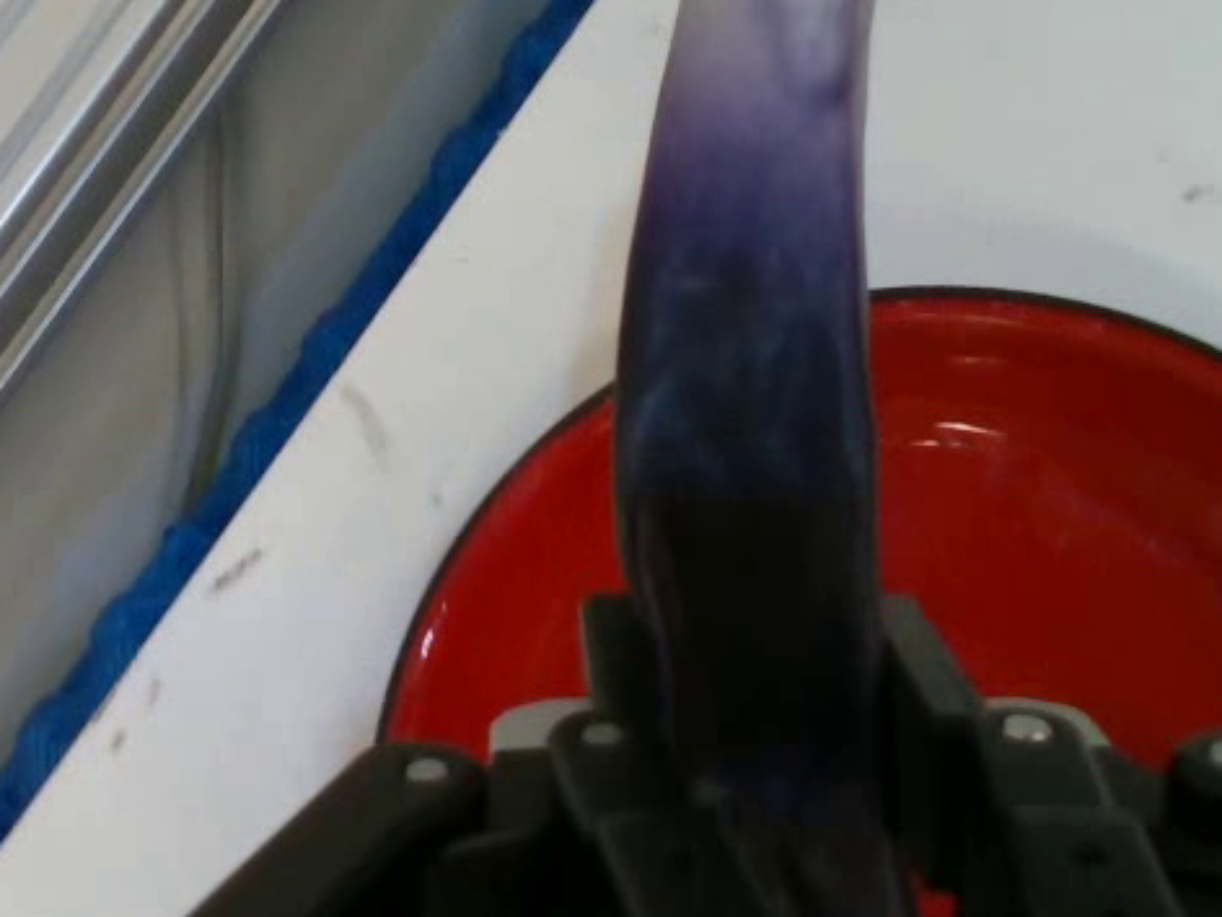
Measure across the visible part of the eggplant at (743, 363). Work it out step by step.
Actual size ~ 2.4 cm
Edges: (618, 367), (869, 359)
Size in pixels = sqrt((869 - 618)**2 + (367 - 359)**2) = 251 px
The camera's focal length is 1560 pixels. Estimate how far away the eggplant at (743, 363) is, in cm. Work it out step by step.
Depth = focal length * actual size / size in pixels = 1560 * 2.4 / 251 = 14.9 cm
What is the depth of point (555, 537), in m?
0.38
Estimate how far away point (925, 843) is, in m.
0.15
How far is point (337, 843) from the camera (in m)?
0.12
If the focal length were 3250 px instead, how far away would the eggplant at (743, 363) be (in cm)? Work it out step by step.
Depth = focal length * actual size / size in pixels = 3250 * 2.4 / 251 = 31.1 cm
